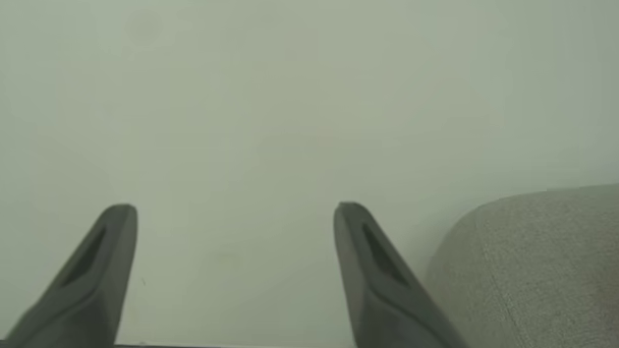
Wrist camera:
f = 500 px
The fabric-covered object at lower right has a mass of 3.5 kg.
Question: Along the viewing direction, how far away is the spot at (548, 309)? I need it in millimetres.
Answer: approx. 350 mm

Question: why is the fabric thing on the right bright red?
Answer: It's not red, it's grey.

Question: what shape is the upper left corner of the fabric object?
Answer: It's rounded, curving smoothly from the side into the top.

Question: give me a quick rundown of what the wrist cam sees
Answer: Mostly a plain, pale surface that looks like a wall. Two dark gripper fingers come up from the bottom edge, spread apart with nothing between them. A padded-looking fabric object sits in the lower right corner.

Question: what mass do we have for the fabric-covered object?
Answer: Its mass is 3.5 kg.

